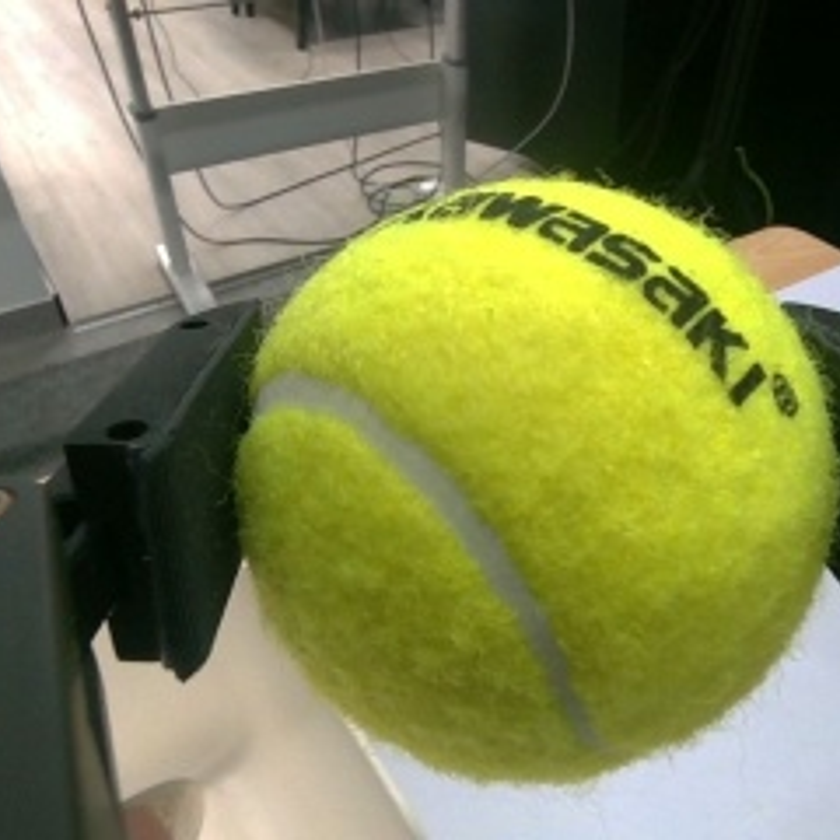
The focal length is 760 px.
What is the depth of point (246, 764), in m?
0.299
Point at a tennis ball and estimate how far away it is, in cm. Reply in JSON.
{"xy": [537, 481], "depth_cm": 5.6}
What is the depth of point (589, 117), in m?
1.875
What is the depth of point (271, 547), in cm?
7.2
